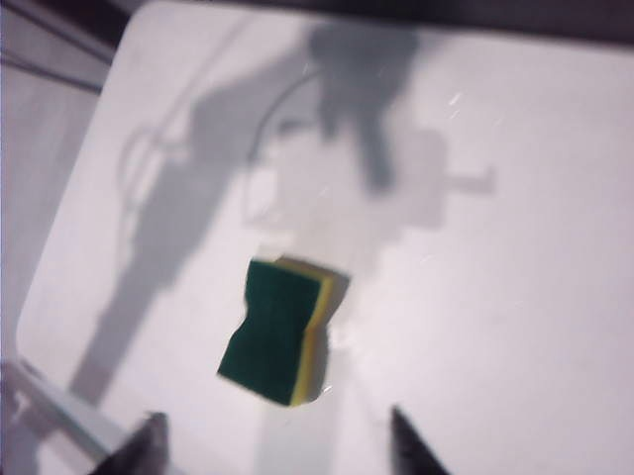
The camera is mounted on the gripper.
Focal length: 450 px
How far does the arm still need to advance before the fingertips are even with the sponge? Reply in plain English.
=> The gripper's remaining advance to be level with the sponge is 19.6 centimeters.
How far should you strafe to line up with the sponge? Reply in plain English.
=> Lining my fingers up with the sponge takes a sideways move of 2.8 centimeters to the left.
